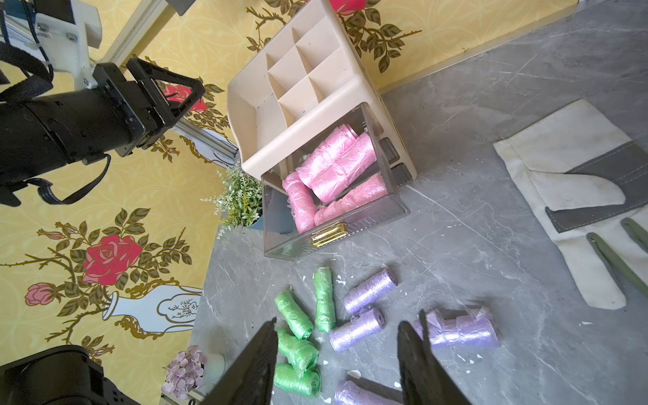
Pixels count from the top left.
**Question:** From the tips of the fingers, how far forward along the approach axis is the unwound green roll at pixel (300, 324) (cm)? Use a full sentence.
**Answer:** The forward offset of the unwound green roll at pixel (300, 324) from the gripper's fingertips along the approach axis is 24.1 centimeters.

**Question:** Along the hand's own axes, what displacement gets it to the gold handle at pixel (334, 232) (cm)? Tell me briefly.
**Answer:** Shift 0.2 centimeters right, 5.9 centimeters down and 16.0 centimeters forward.

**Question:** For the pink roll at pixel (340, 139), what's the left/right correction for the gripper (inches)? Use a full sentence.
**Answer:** Seen from the wrist camera, the pink roll at pixel (340, 139) is offset from the fingertips by 0.4 inches right.

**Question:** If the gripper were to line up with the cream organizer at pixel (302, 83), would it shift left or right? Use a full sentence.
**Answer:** The cream organizer at pixel (302, 83) lies to the gripper's left.

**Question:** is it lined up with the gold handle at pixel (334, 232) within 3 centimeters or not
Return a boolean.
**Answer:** False

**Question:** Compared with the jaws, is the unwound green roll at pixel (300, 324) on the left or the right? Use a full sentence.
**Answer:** With respect to the fingers, the unwound green roll at pixel (300, 324) is located on the left.

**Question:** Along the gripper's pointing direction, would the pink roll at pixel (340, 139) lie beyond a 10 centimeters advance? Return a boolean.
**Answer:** True

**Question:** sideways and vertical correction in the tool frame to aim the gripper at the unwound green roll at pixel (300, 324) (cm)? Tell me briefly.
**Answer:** Move 6.3 centimeters left and 31.3 centimeters down.

